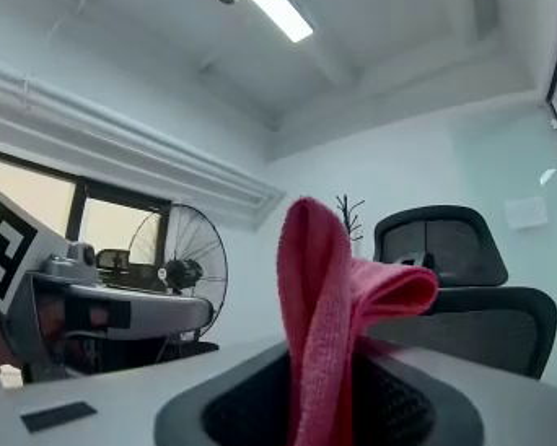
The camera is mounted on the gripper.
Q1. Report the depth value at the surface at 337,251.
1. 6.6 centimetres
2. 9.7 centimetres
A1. 2

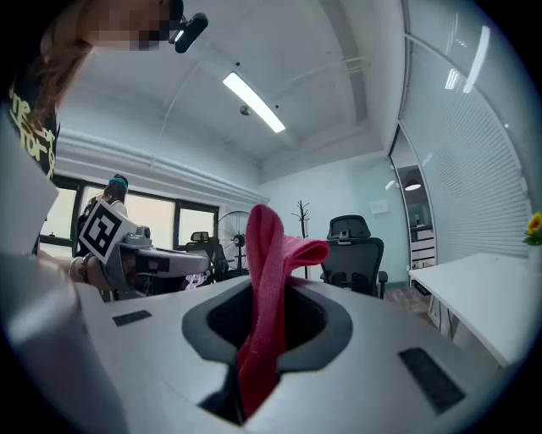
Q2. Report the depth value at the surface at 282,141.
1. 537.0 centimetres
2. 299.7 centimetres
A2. 2

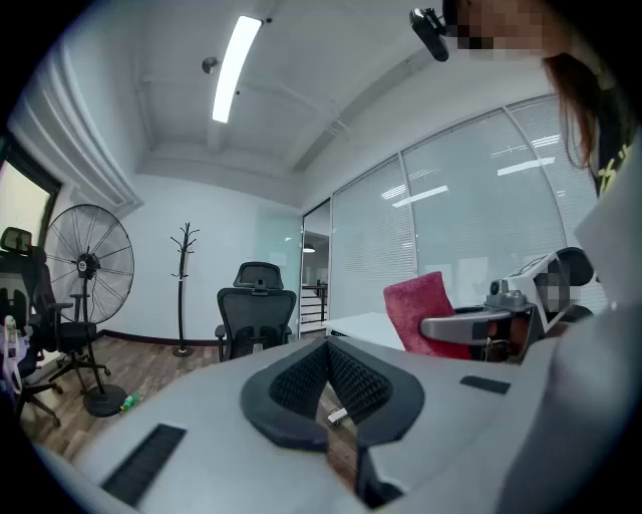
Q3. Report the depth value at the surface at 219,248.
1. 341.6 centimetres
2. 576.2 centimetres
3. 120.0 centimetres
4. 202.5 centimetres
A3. 4

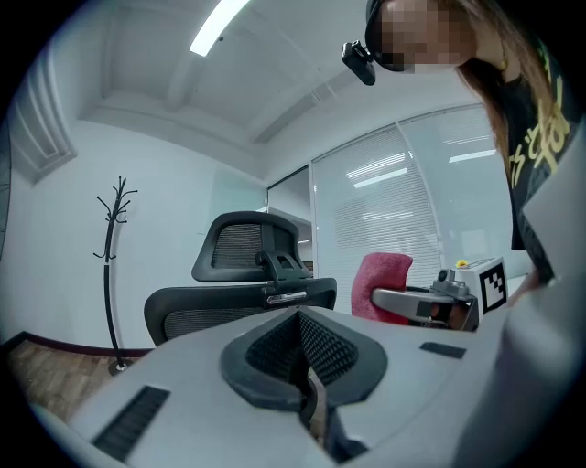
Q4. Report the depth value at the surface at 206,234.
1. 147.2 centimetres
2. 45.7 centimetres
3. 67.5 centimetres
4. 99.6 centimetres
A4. 1

